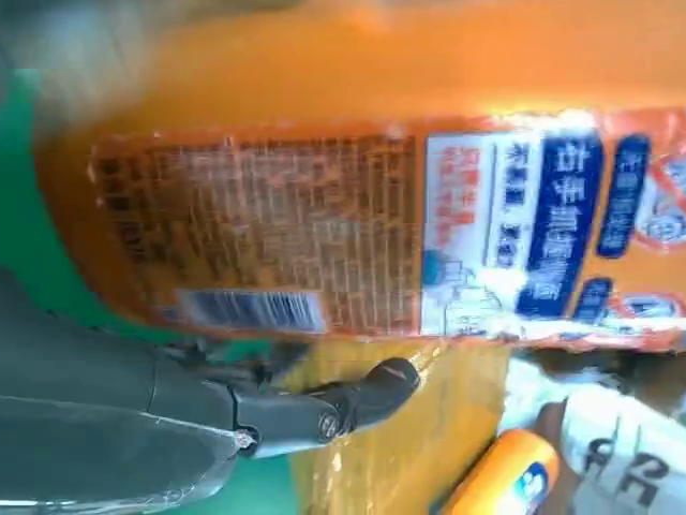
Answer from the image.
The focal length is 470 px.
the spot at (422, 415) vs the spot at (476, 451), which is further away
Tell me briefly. It's the spot at (476, 451).
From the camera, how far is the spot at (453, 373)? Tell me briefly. Around 48.0 centimetres.
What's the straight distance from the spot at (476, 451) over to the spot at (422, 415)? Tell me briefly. approx 18.1 centimetres
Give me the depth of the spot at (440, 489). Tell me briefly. Roughly 53.5 centimetres from the viewpoint.
